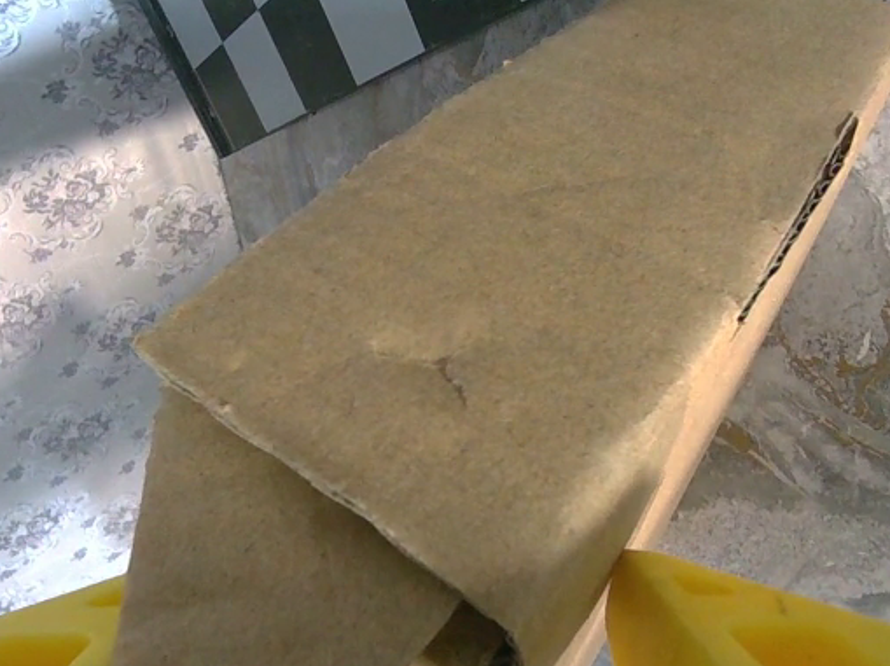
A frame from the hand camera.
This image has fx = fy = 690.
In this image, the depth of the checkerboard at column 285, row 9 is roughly 237 mm.
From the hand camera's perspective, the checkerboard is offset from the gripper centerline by 73 mm up.
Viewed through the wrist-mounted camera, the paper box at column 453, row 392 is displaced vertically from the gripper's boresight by 36 mm up.
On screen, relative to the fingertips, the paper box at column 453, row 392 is higher.
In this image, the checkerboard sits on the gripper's left.
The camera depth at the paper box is 70 mm.
